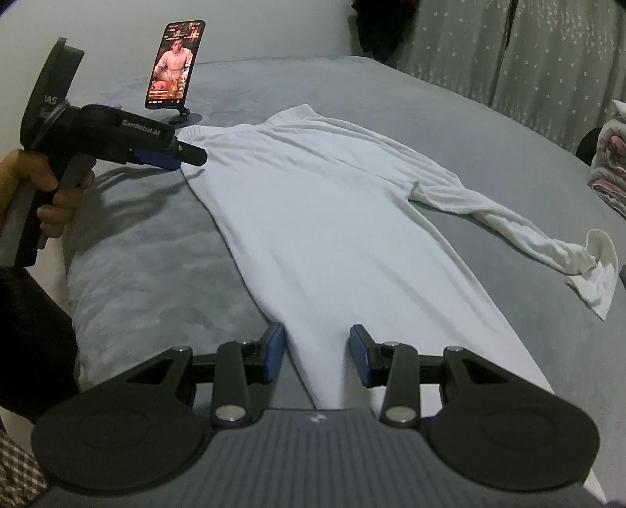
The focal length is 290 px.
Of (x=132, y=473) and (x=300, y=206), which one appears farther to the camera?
(x=300, y=206)

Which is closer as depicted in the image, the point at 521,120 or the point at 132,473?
the point at 132,473

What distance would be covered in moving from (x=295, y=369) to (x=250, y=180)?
19.0 cm

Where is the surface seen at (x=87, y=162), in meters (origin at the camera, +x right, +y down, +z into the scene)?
(-0.202, -0.087, 0.187)

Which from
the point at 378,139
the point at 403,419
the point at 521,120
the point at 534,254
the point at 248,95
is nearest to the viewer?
the point at 403,419

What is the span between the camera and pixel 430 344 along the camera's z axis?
0.163 metres

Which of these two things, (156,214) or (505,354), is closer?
(505,354)

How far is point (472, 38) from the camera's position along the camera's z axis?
1.586 meters

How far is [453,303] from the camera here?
0.188 meters

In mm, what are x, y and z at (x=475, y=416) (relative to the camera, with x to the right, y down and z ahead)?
(36, 35, 51)

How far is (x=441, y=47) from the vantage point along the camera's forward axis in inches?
71.19

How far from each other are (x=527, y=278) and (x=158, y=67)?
58.1 centimetres

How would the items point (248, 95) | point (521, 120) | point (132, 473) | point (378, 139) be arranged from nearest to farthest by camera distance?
point (132, 473) < point (378, 139) < point (248, 95) < point (521, 120)

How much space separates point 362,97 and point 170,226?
620 mm

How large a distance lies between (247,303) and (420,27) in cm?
281.3

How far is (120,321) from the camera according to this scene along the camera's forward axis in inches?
5.89

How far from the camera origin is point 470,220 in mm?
277

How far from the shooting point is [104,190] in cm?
24.5

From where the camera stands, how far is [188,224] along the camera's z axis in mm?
220

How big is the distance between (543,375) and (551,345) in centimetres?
3.5

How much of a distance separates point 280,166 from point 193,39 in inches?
11.93

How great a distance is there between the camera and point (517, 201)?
34.2 cm

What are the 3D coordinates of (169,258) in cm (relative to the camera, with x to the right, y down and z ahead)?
(-10.5, -0.1, 19.1)
